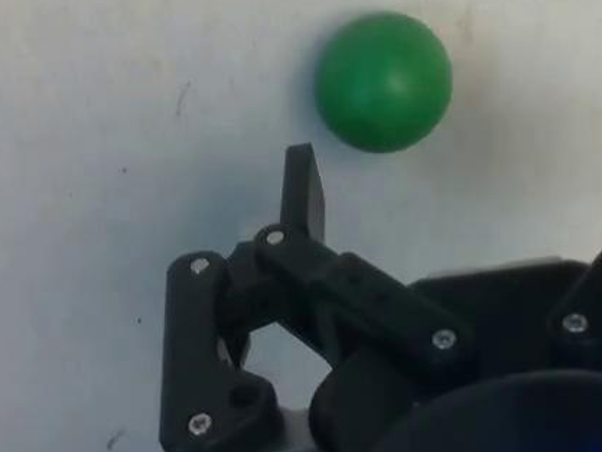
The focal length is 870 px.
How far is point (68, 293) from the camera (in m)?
0.343
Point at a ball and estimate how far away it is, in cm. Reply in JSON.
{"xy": [386, 83], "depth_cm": 26.0}
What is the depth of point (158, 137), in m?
0.306
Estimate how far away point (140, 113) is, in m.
0.300
